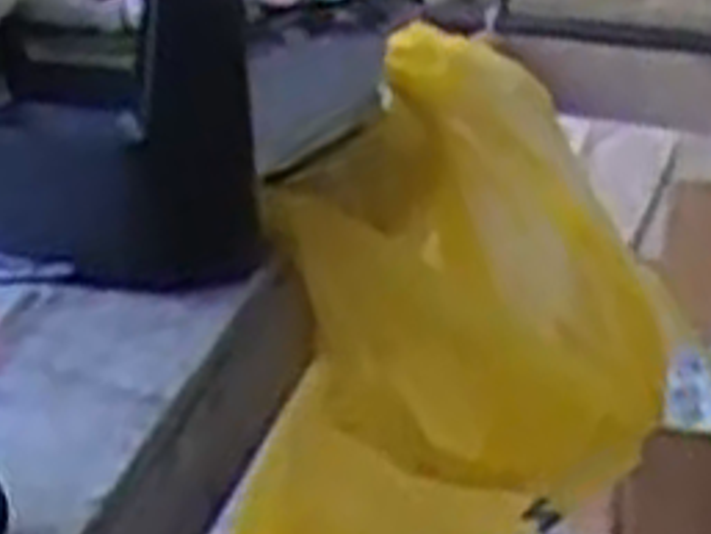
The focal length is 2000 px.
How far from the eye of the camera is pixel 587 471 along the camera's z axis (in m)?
0.677

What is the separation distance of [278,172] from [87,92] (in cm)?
7.0

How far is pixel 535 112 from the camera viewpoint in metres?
0.764

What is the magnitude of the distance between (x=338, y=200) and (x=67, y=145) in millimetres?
111

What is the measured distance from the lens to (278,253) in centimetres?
58.3

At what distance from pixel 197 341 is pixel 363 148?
15.6 centimetres

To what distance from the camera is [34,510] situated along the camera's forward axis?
1.463 ft

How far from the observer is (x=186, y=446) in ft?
1.661

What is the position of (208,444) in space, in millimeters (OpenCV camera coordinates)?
(-38, 46, 520)

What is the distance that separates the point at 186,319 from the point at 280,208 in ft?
0.236

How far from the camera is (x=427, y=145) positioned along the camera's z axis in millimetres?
704

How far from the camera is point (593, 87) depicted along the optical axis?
6.320 ft

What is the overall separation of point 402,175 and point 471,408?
0.097 metres

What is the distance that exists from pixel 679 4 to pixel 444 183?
179.7cm

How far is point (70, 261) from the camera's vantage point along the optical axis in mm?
552

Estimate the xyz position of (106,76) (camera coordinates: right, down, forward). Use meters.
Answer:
(-0.073, -0.056, 0.586)

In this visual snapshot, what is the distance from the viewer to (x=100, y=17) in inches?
22.78

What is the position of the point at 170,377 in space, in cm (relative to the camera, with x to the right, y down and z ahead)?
(-4.7, 2.8, 51.3)
